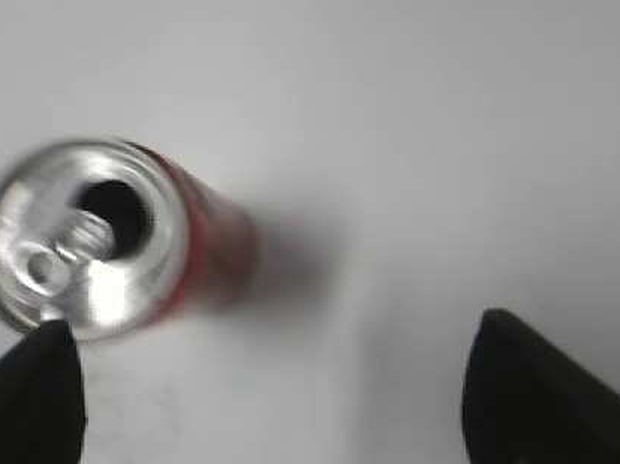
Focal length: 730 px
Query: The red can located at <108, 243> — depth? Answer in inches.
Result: 7.9
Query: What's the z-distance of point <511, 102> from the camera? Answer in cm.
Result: 31.3
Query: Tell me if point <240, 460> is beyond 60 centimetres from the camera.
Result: nope
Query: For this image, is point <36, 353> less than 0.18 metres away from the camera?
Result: yep
